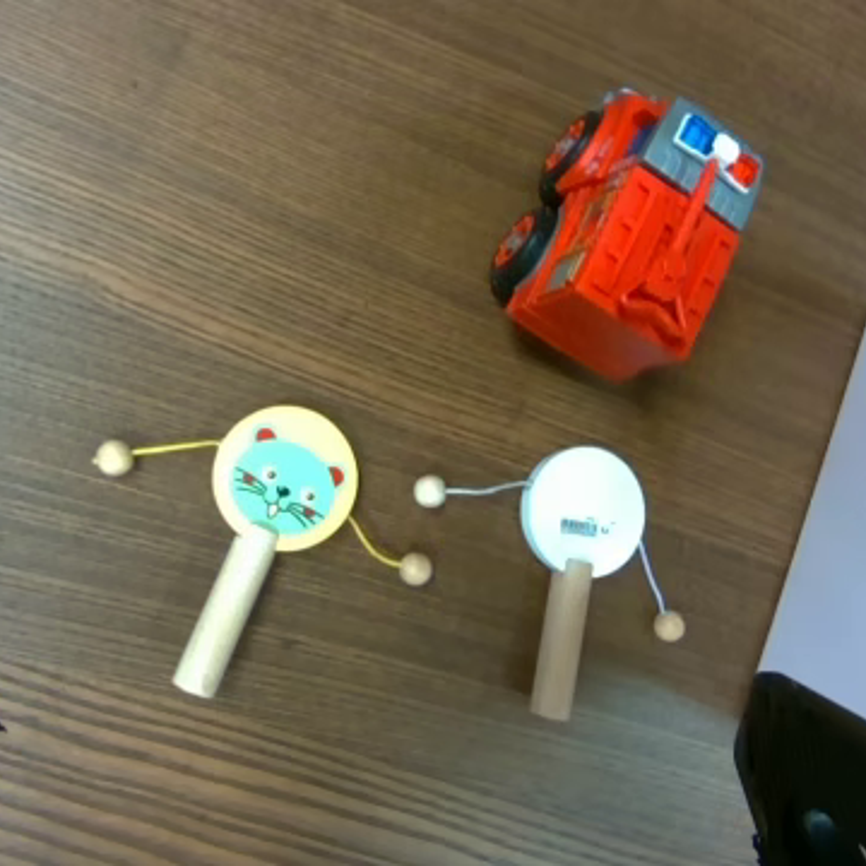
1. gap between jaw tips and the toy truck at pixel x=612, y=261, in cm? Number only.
18.0
